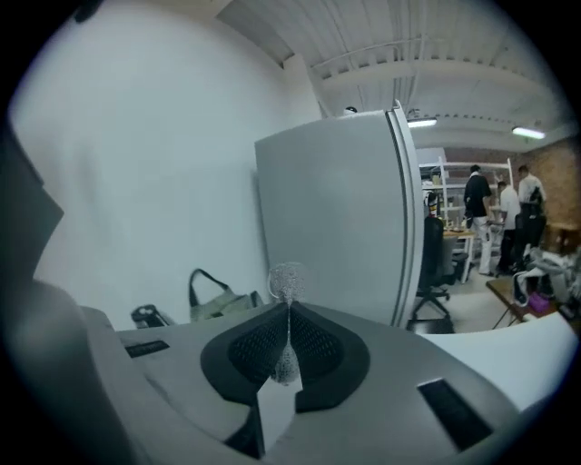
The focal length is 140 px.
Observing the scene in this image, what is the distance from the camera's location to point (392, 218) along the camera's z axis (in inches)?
20.06

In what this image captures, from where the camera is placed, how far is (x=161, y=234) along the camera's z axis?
1.386ft

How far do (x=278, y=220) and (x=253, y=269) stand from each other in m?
0.343

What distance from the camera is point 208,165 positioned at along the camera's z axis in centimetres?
59.4

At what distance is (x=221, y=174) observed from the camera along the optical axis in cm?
65.5

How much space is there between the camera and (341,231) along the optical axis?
61.4 centimetres

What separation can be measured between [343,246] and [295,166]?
1.482ft

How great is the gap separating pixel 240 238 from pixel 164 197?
42.2cm

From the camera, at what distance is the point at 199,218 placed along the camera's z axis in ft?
1.839

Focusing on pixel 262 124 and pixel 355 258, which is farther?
pixel 262 124

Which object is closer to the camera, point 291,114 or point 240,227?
point 240,227

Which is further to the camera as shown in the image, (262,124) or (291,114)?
(291,114)

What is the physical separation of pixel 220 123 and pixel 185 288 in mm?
888

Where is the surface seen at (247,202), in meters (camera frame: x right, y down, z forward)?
(-0.253, -0.173, 0.797)

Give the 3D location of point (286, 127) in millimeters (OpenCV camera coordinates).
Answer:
(-31, -1051, 1195)

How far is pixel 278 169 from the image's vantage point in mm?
674

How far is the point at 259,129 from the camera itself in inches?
34.90

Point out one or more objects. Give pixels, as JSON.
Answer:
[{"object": "thin grey cloth", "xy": [287, 276]}]
